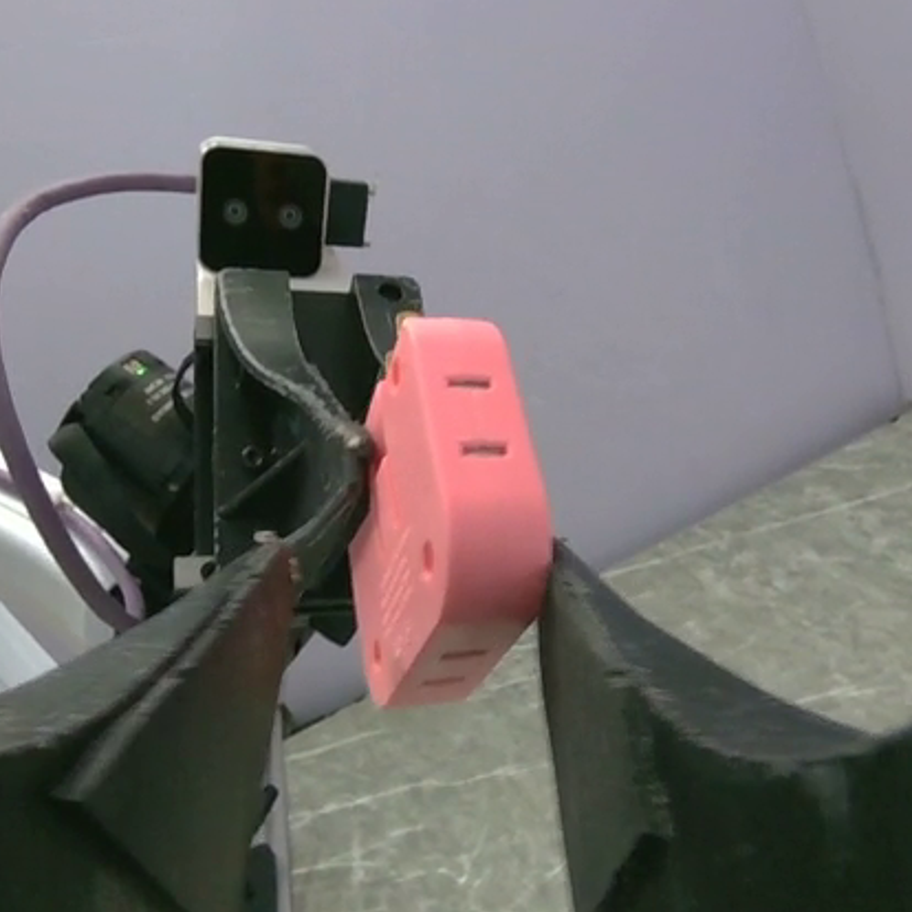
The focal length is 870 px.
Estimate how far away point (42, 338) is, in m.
0.703
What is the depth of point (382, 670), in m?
0.163
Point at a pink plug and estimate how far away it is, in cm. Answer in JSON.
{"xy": [454, 545], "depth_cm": 12.6}
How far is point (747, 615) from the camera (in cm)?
67.2
